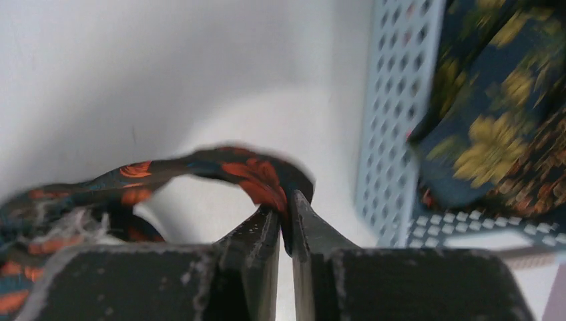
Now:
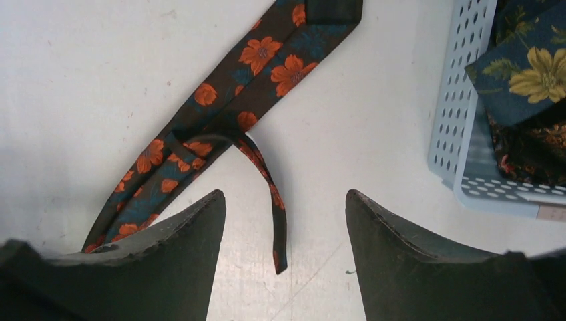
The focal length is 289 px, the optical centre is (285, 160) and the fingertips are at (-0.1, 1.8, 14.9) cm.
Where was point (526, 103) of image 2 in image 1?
[469, 189]
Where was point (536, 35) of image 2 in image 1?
[476, 104]
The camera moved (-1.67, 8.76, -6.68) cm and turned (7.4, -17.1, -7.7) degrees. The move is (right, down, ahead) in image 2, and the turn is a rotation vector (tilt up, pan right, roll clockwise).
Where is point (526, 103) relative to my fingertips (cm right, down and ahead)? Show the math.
Same point in image 1: (469, 189)
Lens distortion: small
With the camera's turn undone = (469, 189) rotated by (-7.4, 17.1, 7.7) degrees = (623, 283)
Disparity in y = 283 - 103 = 180 px
Pixels from centre = 283 - 160 = 123 px
Depth = (focal length * move down - pixels from centre * move ahead) / disparity = (289 * 8.76 - 123 * (-6.68)) / 180 = (2531.64 - (-821.64)) / 180 = 3353.28 / 180 = 18.6 cm
Right of the camera ≈ 15.8 cm
Down from the camera ≈ -3.7 cm
Offset = (right, down, depth) - fingertips = (15.8, -3.7, 18.6) - (-0.1, 1.8, 14.9) = (15.9, -5.5, 3.7) cm
Between the fingers? no
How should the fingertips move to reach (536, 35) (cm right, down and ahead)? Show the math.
Same point in image 1: (476, 104)
Lens distortion: small
With the camera's turn undone = (476, 104) rotated by (-7.4, 17.1, 7.7) degrees = (638, 171)
Disparity in y = 171 - 35 = 136 px
Pixels from centre = 171 - 160 = 11 px
Depth = (focal length * move down - pixels from centre * move ahead) / disparity = (289 * 8.76 - 11 * (-6.68)) / 136 = (2531.64 - (-73.48)) / 136 = 2605.12 / 136 = 19.2 cm
Right of the camera ≈ 17.0 cm
Down from the camera ≈ -8.4 cm
Offset = (right, down, depth) - fingertips = (17.0, -8.4, 19.2) - (-0.1, 1.8, 14.9) = (17.1, -10.2, 4.3) cm
Between the fingers? no
